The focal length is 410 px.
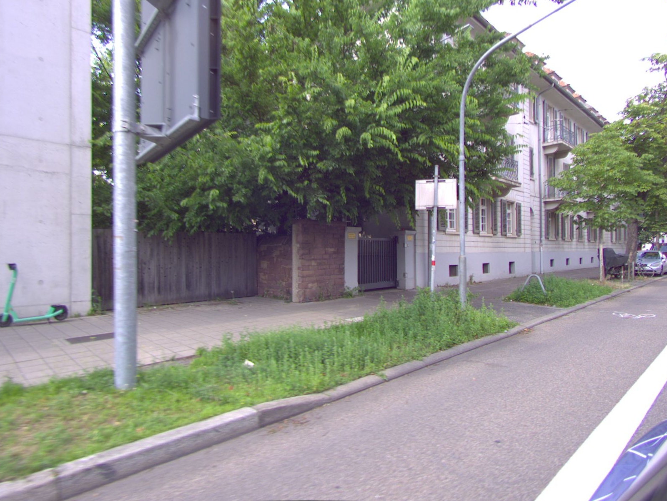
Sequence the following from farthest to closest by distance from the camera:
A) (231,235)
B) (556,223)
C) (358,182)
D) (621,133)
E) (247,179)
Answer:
(556,223), (621,133), (231,235), (358,182), (247,179)

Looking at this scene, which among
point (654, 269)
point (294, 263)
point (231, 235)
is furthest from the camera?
point (654, 269)

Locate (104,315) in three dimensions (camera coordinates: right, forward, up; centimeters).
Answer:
(-508, 892, -138)

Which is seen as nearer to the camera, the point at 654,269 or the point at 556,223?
the point at 654,269

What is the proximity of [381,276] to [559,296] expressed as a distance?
597cm

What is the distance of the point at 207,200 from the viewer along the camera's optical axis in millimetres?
8746

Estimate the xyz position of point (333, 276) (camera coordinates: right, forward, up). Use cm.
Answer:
(-2, 1191, -71)

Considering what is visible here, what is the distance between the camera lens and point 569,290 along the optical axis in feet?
41.1

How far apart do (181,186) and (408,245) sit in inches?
321

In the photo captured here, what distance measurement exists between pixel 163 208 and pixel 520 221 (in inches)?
718

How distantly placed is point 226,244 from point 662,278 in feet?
73.8

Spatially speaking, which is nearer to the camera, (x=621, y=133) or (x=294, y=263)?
(x=294, y=263)

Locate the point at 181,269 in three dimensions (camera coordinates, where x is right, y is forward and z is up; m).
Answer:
(-4.11, 11.00, -0.51)

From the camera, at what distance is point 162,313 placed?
30.0ft

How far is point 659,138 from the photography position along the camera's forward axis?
816 inches

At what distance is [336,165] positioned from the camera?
8.83 m

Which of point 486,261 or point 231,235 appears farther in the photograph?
point 486,261

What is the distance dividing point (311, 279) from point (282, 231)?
2542 millimetres

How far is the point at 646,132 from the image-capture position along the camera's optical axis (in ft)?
68.6

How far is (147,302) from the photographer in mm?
10290

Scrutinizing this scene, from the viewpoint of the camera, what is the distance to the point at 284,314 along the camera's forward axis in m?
9.26

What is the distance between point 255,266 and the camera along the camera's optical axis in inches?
502

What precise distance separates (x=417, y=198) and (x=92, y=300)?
25.9ft
